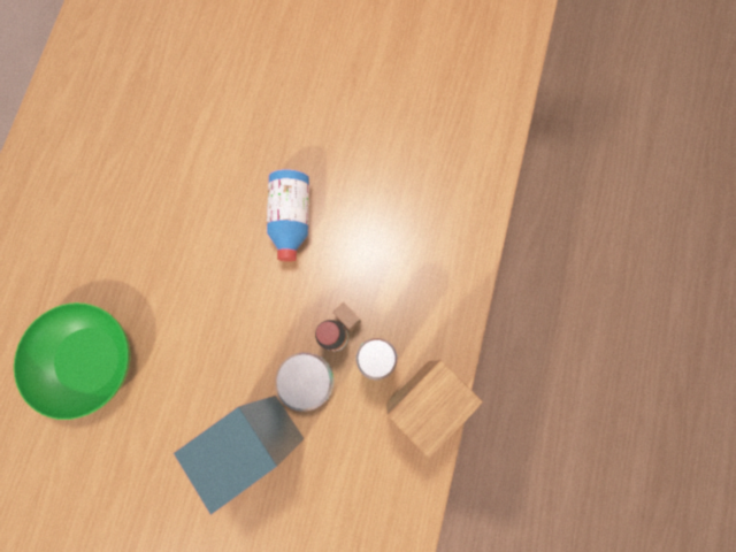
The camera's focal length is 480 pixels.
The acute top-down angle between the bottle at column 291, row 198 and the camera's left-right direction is 90 deg.
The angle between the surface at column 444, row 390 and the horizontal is 0 deg.
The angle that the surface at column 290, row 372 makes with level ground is 0 deg.
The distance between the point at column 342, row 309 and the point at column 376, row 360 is 12 cm.
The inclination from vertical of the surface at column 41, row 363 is 55 deg.
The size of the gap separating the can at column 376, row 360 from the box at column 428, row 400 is 3 cm.
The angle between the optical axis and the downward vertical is 10 deg.
